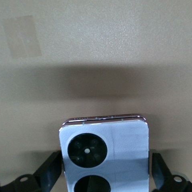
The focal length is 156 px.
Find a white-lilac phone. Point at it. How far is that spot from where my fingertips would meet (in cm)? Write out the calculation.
Where the fingertips would meet: at (107, 156), depth ≈ 16.4 cm
White-lilac phone: at (106, 154), depth ≈ 13.0 cm
Forward = object depth - fingertip depth = 13.0 - 16.4 = -3.4 cm
Right of the fingertips ≈ 0.1 cm
Down from the fingertips ≈ -1.4 cm
Total distance = sqrt(forward^2 + right^2 + down^2) = sqrt((-3.4)^2 + 0.1^2 + (-1.4)^2) = 3.7 cm
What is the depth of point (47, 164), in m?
0.13
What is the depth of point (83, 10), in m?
0.12
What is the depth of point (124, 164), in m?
0.13
